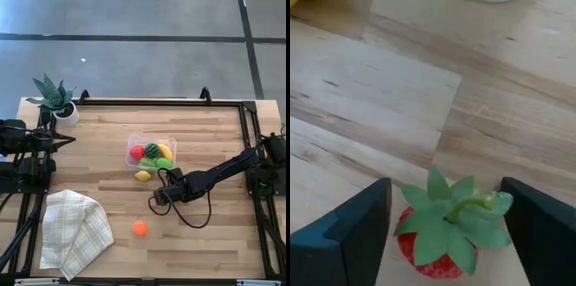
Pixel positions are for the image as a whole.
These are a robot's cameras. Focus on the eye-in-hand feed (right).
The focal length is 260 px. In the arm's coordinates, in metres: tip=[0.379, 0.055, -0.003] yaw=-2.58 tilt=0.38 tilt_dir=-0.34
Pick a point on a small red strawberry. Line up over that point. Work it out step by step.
Small red strawberry: pixel (439, 237)
Spot straight below the gripper: (447, 187)
Gap right in the image ≈ 0.001 m
Gap up in the image ≈ -0.014 m
Image right, in the arm's axes = (cos(yaw), sin(yaw)) = (cos(-2.58), sin(-2.58)) = (-0.846, -0.533)
Image up, in the arm's axes = (-sin(yaw), cos(yaw)) = (0.533, -0.846)
Move = gap right × image right + gap up × image up = 0.001 × (-0.846, -0.533) + (-0.014) × (0.533, -0.846) = (-0.008, 0.011) m
Goal = tip + move = (0.379, 0.055) + (-0.008, 0.011) = (0.371, 0.066) m
Distance to move = √((-0.008)² + 0.011²) = 0.014 m
Already lined up (within 0.02 m)? 0.014 < 0.02, so yes
